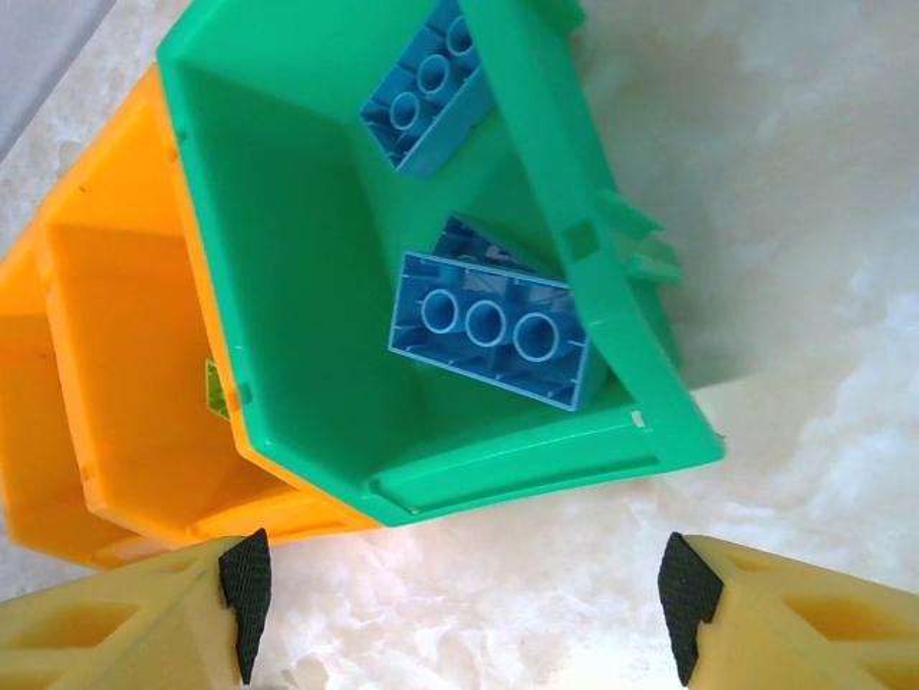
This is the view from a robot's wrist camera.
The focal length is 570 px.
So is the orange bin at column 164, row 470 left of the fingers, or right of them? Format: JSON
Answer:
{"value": "left"}
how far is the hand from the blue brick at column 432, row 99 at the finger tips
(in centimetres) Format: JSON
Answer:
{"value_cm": 16.1}
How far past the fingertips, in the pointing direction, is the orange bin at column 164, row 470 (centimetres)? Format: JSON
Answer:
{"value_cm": 14.1}
